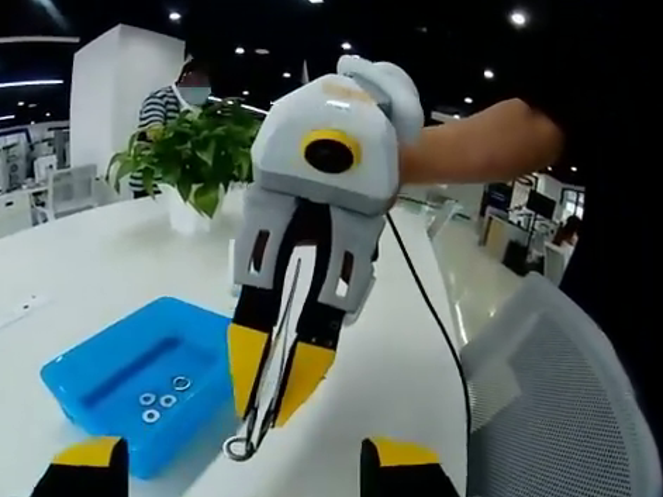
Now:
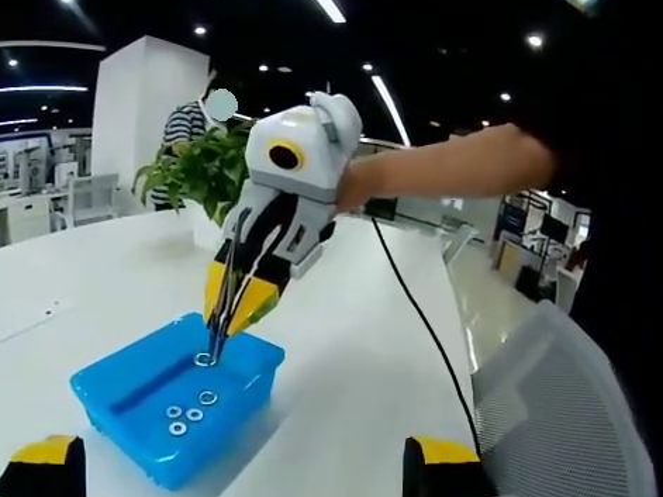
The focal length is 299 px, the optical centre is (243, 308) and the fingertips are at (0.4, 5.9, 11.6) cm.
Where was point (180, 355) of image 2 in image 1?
[154, 341]
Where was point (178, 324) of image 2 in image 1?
[150, 309]
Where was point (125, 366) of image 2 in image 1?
[97, 355]
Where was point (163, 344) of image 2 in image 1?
[136, 330]
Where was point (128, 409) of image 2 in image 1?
[100, 398]
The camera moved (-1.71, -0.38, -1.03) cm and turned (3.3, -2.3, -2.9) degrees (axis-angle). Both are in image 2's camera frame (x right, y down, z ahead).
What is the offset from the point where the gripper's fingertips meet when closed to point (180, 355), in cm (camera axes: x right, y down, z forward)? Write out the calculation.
Match in image 1: (154, 341)
Lens distortion: too large to triangulate
Depth by eye ~ 33.0 cm
Right of the camera ~ -7.1 cm
Down from the camera ~ 5.3 cm
From the fingertips = (right, down, depth) - fingertips = (-7.1, 5.3, 33.0) - (0.4, 5.9, 11.6) = (-7.5, -0.6, 21.4) cm
Would the fingertips close on that exact spot? no
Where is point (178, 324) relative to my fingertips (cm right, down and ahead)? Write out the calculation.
Match in image 1: (150, 309)
Lens distortion: too large to triangulate
Depth by eye ~ 31.8 cm
Right of the camera ~ -7.1 cm
Down from the camera ~ 1.7 cm
From the fingertips = (right, down, depth) - fingertips = (-7.1, 1.7, 31.8) - (0.4, 5.9, 11.6) = (-7.5, -4.2, 20.2) cm
Would the fingertips close on that exact spot? no
